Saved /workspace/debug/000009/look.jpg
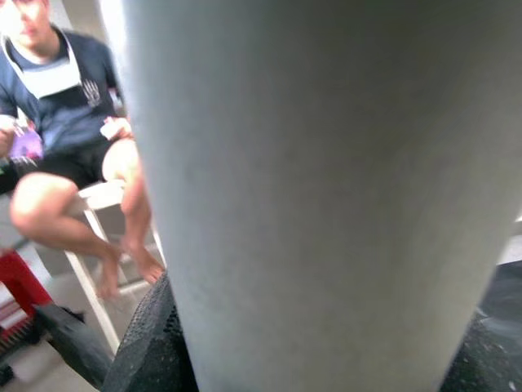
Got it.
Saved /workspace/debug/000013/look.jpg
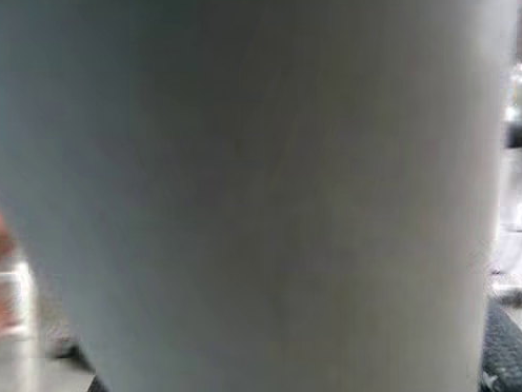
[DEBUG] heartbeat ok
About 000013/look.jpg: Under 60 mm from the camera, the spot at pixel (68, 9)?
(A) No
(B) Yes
(B) Yes
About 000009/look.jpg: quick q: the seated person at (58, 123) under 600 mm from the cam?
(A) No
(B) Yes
(A) No
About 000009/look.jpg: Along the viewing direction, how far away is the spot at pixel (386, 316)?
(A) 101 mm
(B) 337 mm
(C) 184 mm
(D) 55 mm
(D) 55 mm
